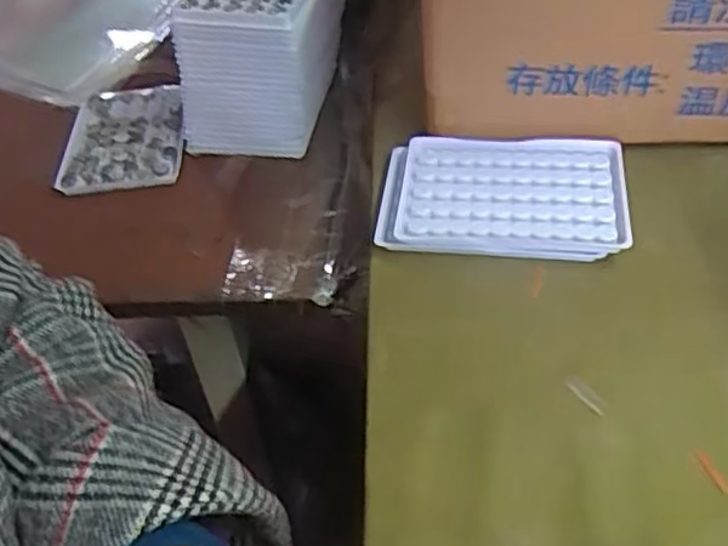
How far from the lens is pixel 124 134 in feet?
2.02

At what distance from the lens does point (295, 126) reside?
55.8 centimetres

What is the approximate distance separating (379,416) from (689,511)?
14.0 cm

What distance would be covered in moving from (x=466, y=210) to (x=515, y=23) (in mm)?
110

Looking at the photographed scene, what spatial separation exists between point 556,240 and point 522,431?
12.1 cm

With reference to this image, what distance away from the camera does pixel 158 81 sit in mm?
648

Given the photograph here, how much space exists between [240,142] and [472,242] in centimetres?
22.7

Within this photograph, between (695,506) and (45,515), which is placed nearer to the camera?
(45,515)

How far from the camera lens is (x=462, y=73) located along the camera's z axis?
0.47 meters

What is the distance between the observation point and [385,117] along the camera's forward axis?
1.829 feet

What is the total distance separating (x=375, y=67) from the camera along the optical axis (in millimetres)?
610

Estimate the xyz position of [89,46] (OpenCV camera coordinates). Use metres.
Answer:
(-0.251, -0.207, 0.710)

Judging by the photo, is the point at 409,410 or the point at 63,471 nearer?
the point at 63,471

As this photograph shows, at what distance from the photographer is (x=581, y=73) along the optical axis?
0.45 m

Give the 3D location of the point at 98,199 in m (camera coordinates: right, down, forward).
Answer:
(-0.194, -0.054, 0.569)

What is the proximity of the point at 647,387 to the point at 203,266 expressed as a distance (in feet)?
0.97

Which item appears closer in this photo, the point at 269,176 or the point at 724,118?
the point at 724,118

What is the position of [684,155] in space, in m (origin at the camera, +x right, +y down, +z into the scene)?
(0.201, -0.073, 0.486)

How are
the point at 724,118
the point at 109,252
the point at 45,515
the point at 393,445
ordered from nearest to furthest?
the point at 45,515 < the point at 393,445 < the point at 724,118 < the point at 109,252

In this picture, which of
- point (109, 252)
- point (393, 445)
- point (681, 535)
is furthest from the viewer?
point (109, 252)

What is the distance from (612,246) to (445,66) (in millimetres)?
150

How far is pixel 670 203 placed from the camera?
1.493ft

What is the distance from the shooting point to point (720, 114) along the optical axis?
468 millimetres
